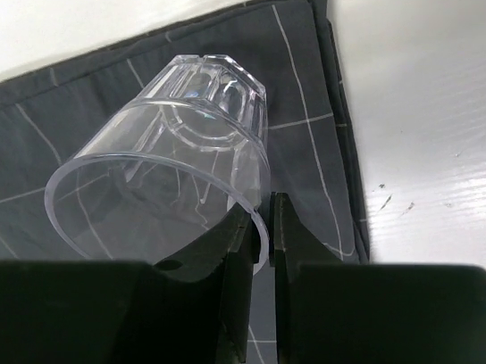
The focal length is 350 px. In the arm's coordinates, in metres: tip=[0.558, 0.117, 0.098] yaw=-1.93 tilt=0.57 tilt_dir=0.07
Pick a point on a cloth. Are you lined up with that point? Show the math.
Cloth: pixel (44, 112)
Spot straight below the gripper: (298, 151)
Offset right in the picture ≈ -0.177 m
Offset up in the picture ≈ 0.015 m
Picture right, in the arm's axes = (cos(yaw), sin(yaw)) = (cos(-1.93), sin(-1.93)) = (-0.352, -0.936)
Picture up, in the arm's axes = (-sin(yaw), cos(yaw)) = (0.936, -0.352)
Move = offset right · picture right + offset up · picture up = -0.177 · (-0.352, -0.936) + 0.015 · (0.936, -0.352) = (0.076, 0.160) m
Target = tip + move = (0.558, 0.117) + (0.076, 0.160) = (0.634, 0.277) m
Length of the move = √(0.076² + 0.160²) = 0.177 m
Lined up (within 0.02 m)? 0.177 ≥ 0.02, so no
